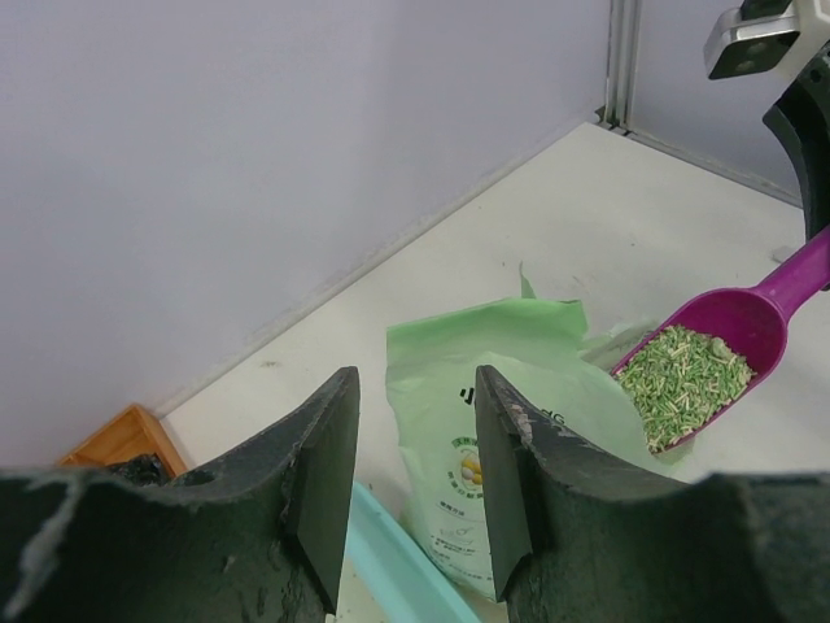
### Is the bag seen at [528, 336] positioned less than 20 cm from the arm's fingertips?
yes

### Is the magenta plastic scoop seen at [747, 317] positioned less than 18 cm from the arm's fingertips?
no

